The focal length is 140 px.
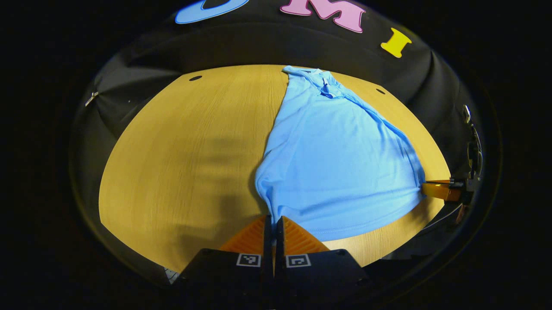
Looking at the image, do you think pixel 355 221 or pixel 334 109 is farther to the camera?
pixel 334 109

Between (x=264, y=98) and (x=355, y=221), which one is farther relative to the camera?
(x=264, y=98)

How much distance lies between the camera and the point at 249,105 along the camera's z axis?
10.32 inches

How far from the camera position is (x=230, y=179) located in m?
0.167

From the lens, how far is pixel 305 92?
0.937ft

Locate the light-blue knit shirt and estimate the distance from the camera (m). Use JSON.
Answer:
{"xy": [340, 159], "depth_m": 0.188}

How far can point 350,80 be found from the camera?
44.1 cm

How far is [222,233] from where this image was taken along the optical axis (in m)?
0.125

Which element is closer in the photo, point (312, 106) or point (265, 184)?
point (265, 184)

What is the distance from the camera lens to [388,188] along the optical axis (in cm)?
15.9

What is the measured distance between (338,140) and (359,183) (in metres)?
0.088

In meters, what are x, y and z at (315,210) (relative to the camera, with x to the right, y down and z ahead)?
(0.046, 0.068, 0.144)

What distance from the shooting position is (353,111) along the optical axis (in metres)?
0.266

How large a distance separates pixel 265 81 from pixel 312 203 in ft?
1.225

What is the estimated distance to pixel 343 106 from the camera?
0.899 feet

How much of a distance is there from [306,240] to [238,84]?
1.362ft

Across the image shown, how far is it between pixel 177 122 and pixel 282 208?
274 mm

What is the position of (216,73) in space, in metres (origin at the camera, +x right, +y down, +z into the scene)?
(-0.227, -0.373, 0.401)
